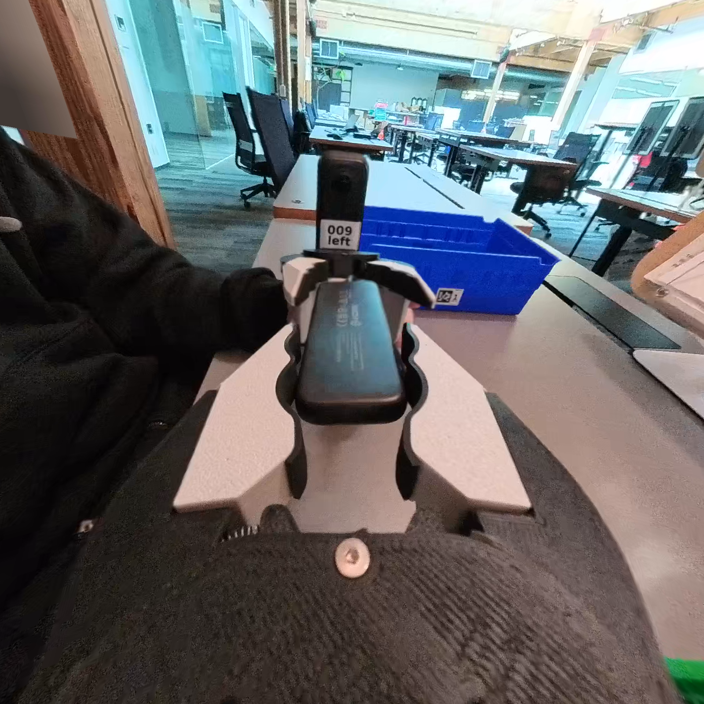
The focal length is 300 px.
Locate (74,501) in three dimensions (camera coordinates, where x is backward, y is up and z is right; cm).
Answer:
(-24.2, -12.2, -22.7)

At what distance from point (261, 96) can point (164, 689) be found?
1560 millimetres

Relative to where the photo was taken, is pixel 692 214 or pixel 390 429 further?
pixel 692 214

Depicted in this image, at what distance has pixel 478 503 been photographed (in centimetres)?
6.2

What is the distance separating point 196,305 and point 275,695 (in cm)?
35.8

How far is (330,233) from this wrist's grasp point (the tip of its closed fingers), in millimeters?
172

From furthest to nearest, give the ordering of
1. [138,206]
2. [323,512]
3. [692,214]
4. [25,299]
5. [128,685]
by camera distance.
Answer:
[692,214] > [138,206] > [25,299] > [323,512] > [128,685]

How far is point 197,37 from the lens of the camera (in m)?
4.329

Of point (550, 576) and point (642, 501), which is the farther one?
point (642, 501)

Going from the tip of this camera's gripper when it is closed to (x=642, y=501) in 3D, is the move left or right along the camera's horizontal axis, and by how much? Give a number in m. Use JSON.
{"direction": "right", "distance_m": 0.254}

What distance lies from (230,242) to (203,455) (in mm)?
2871

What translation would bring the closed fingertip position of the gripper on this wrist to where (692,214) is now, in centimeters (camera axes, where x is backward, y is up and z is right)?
(-126.9, 64.8, 163.7)

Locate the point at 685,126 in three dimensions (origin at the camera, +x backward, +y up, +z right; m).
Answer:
(-1.925, 1.471, 2.176)

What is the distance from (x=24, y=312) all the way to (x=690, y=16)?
841.6 centimetres

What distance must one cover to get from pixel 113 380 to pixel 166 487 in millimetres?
291

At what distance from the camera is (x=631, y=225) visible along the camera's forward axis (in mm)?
1694

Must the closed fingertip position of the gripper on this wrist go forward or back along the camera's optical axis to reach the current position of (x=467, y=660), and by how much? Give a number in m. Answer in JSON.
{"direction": "back", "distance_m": 0.113}

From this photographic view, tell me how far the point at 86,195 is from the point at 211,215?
10.473 feet

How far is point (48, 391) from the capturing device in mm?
230

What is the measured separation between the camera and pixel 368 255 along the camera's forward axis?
0.261 metres

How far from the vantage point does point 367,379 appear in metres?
0.105

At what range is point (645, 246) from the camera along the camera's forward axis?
217.6 centimetres

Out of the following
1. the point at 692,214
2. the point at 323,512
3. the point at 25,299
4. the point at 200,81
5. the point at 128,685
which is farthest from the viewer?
the point at 200,81

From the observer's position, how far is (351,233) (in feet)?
0.957

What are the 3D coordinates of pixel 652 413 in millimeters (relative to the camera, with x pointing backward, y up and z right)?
(-344, -72, 350)

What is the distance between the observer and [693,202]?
1.691m
